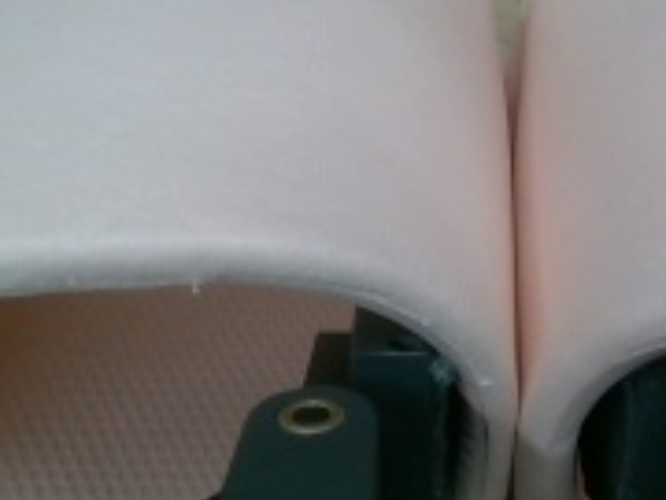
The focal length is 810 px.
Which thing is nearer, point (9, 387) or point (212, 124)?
point (212, 124)

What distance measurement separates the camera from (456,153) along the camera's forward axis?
0.089 m

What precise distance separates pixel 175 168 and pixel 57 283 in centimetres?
1.5

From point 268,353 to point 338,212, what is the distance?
3.44 inches

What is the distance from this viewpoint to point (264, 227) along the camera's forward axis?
0.074 m

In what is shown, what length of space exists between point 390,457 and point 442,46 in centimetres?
5.0

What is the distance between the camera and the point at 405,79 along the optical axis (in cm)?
9.1

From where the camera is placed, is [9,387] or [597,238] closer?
[597,238]

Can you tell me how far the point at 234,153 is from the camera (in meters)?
0.080

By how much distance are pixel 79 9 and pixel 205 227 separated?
0.037 metres

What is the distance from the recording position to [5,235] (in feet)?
0.248

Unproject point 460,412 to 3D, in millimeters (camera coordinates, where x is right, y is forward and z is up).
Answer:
(14, 84, -17)

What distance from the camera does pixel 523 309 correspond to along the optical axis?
0.088 meters

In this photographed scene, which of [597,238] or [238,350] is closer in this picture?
[597,238]

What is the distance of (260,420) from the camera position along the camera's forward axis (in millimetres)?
73

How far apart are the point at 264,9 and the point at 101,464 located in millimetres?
85

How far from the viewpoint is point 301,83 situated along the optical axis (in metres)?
0.087

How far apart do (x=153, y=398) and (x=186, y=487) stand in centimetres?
1.7

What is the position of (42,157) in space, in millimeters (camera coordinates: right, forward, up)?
(-27, 81, 9)

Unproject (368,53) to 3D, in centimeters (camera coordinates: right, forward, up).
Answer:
(0.4, 9.2, 2.2)

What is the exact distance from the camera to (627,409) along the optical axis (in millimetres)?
73
